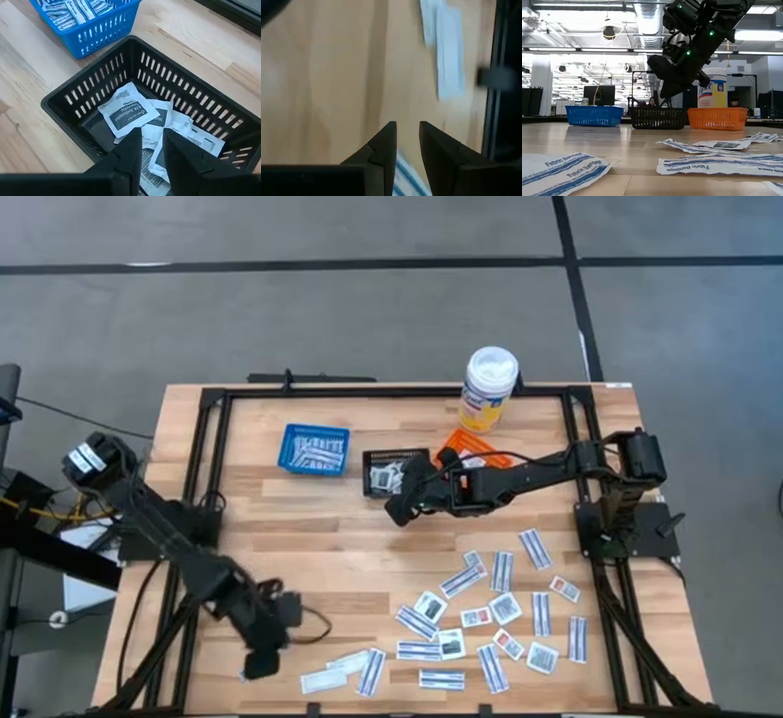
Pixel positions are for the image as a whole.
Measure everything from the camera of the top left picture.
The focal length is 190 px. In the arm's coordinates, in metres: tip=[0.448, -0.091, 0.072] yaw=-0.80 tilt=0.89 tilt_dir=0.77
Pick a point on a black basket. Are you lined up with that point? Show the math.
Black basket: pixel (151, 108)
Spot straight below the gripper: (146, 160)
Offset right in the picture ≈ 0.007 m
Offset up in the picture ≈ 0.055 m
Picture right, in the arm's axes = (cos(yaw), sin(yaw)) = (cos(-0.80), sin(-0.80)) = (0.697, -0.717)
Picture up, in the arm's axes = (-sin(yaw), cos(yaw)) = (0.717, 0.697)
Move = offset right * picture right + offset up * picture up = 0.007 * (0.697, -0.717) + 0.055 * (0.717, 0.697) = (0.044, 0.033) m
Goal = tip + move = (0.448, -0.091) + (0.044, 0.033) = (0.492, -0.058) m
Length of the move = sqrt(0.044^2 + 0.033^2) = 0.055 m
Lined up (within 0.02 m)? 0.055 >= 0.02, so no
